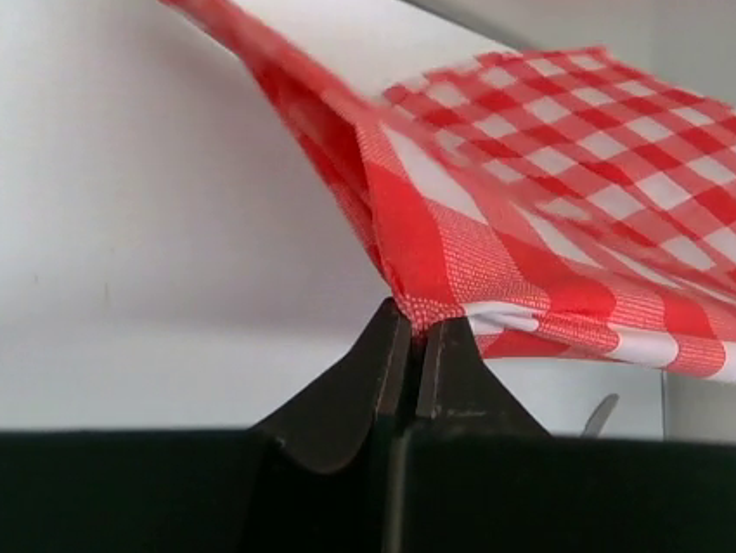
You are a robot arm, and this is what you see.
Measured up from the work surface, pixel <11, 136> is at 0.0 centimetres.
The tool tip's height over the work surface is 39.7 centimetres.
